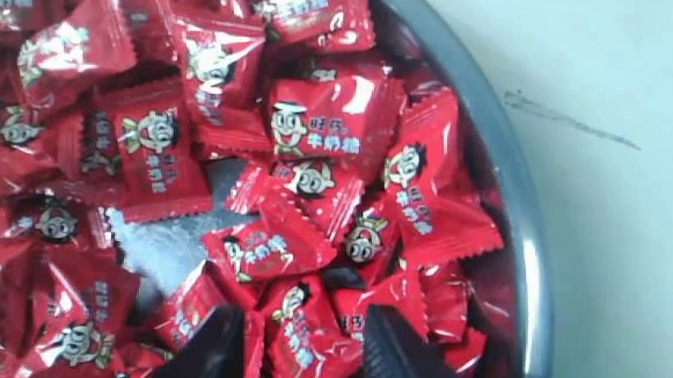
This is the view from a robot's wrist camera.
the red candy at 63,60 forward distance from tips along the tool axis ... 60mm
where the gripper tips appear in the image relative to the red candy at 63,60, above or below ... Below
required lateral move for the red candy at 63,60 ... Left
